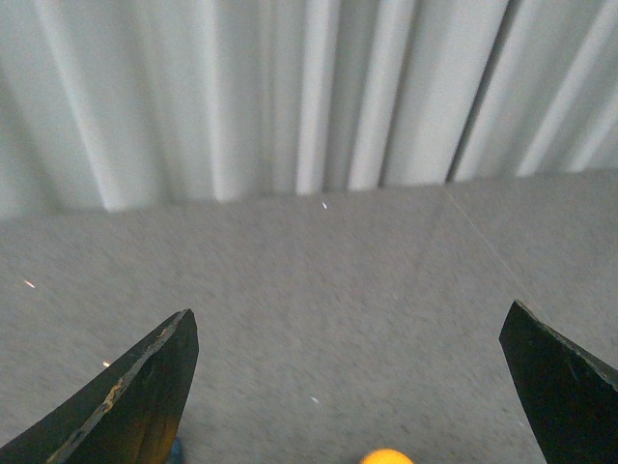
**Question:** Can you tell how far the spot at pixel (101,113) is from the camera, in cm? No need to be exact. Say it as you would aloud.
**Answer:** Forty-three centimetres.

**Question:** Is the spot at pixel (207,446) set back farther from the camera than the spot at pixel (616,313)? Return a boolean.
**Answer:** False

**Question:** What's the z-distance of the spot at pixel (441,132) from the camera, in cm? No need to be exact. Say it as you would aloud.
**Answer:** Fifty-seven centimetres.

**Question:** Estimate the camera's range to the spot at pixel (189,210). Answer in cm. No need to be exact. Say it as you would aloud.
**Answer:** Fifty-three centimetres.

**Question:** Estimate depth: the spot at pixel (256,181). Answer in cm. No need to be exact. Say it as you would aloud.
**Answer:** Fifty-five centimetres.

